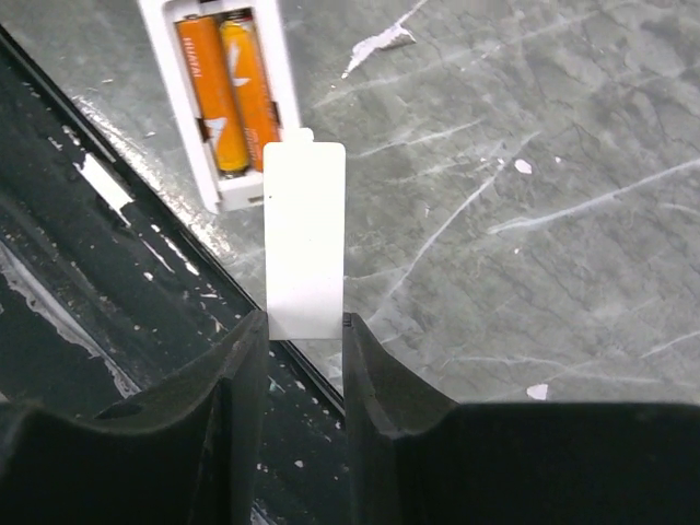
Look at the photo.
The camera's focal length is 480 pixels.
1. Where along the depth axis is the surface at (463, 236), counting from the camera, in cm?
~22.2 centimeters
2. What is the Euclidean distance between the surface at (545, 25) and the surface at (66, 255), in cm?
~24.3 centimeters
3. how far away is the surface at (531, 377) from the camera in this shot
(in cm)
~23.2 centimeters
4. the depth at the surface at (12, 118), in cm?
~21.1 centimeters
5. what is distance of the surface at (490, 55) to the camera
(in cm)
~21.1 centimeters
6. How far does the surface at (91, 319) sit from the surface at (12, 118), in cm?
~10.2 centimeters
